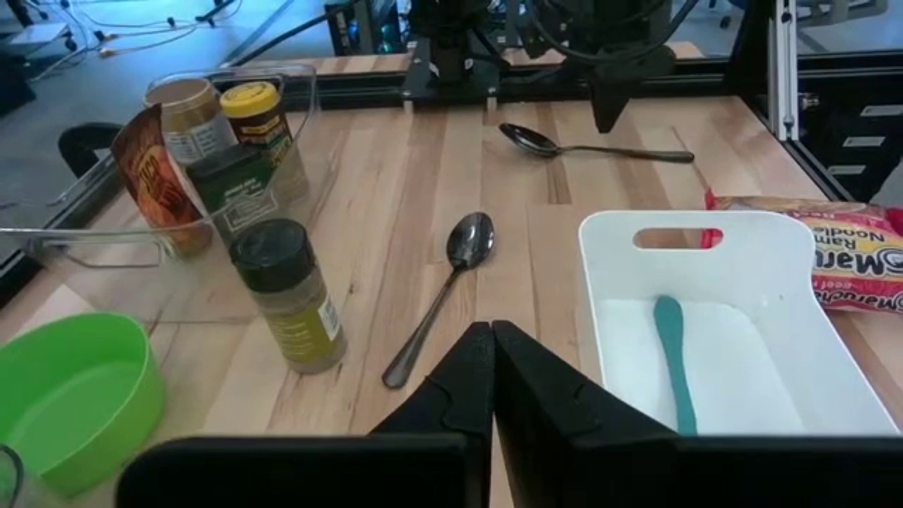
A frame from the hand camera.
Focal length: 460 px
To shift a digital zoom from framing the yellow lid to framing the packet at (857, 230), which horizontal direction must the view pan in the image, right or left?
right

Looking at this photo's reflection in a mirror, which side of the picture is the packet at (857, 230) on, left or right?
left

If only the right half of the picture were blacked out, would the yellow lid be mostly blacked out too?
no

